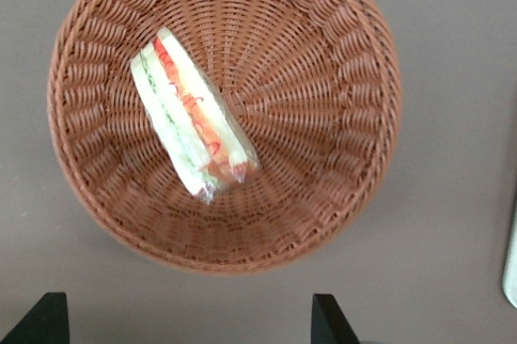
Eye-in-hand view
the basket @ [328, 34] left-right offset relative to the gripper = right 10.5 centimeters
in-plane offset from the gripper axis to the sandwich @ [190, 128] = left 1.1 centimeters, then up 5.6 centimeters
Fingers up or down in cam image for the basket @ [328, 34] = up
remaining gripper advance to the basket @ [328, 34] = 22.5 centimeters
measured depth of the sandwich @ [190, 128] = 30.4 centimeters
